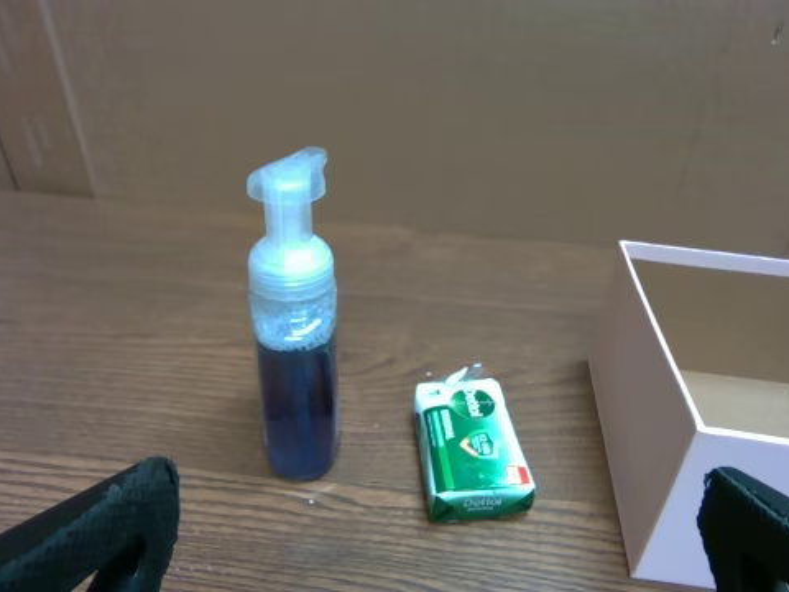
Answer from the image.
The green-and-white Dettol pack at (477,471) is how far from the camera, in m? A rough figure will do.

0.28 meters.

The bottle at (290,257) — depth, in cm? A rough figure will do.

26 centimeters.

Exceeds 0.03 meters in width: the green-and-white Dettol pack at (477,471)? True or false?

True.

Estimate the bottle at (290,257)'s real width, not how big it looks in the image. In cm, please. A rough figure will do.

4 centimeters.

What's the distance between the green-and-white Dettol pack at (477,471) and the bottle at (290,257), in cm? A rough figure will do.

15 centimeters.

